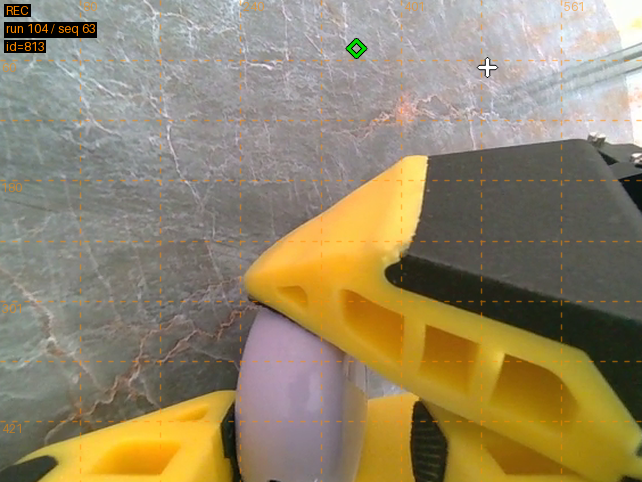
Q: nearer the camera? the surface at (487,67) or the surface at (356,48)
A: The surface at (356,48)
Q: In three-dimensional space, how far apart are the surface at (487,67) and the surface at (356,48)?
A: 0.125 m
